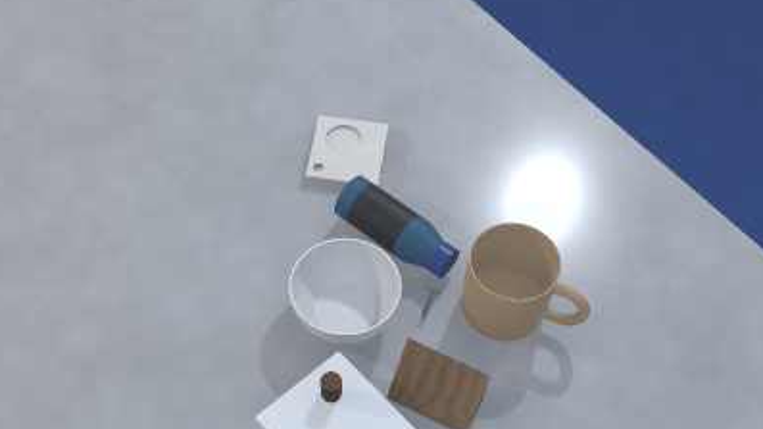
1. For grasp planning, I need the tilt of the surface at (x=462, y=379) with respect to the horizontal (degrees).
approx. 57 deg
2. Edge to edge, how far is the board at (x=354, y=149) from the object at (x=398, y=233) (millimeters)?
approx. 6 millimetres
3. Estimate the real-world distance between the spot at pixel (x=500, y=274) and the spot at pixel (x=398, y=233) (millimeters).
approx. 101 millimetres
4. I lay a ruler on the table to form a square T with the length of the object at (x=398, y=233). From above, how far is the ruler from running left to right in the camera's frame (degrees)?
approx. 54 deg
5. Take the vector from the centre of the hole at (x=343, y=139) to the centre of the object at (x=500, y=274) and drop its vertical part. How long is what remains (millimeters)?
approx. 225 millimetres
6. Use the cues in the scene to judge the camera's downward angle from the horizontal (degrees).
approx. 55 deg
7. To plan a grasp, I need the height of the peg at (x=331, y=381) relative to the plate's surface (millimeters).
approx. 23 millimetres
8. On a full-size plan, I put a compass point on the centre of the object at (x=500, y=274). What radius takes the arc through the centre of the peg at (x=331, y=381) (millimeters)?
approx. 181 millimetres
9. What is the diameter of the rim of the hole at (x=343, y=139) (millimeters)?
approx. 35 millimetres
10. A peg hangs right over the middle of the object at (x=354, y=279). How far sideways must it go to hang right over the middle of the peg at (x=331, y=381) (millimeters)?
approx. 94 millimetres
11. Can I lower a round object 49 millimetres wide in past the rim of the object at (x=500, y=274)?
yep
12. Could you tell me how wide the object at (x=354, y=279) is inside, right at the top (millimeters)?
approx. 91 millimetres
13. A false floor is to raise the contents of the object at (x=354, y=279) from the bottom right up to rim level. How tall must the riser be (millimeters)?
approx. 42 millimetres
